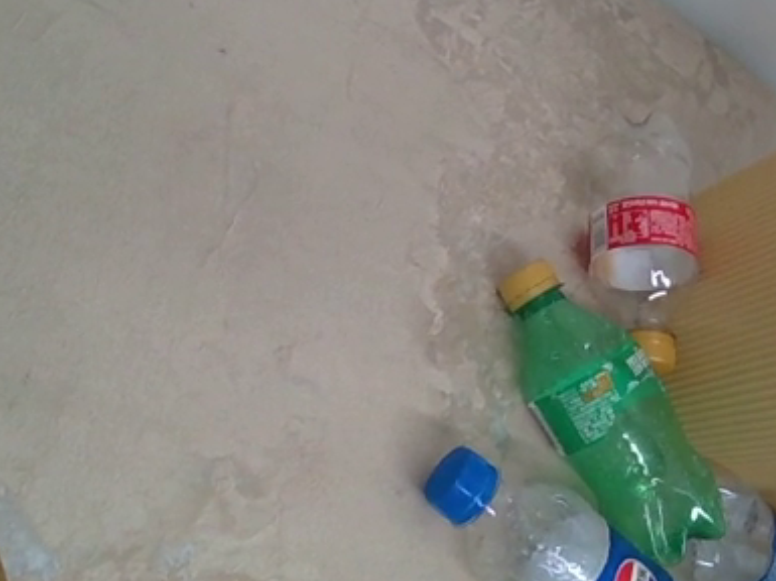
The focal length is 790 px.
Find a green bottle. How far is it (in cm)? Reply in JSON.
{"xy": [603, 412], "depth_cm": 37.9}
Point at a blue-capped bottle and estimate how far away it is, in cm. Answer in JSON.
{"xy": [585, 571], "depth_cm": 33.0}
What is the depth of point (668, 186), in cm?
45.7
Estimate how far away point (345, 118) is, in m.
0.398
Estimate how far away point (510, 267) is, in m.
0.438
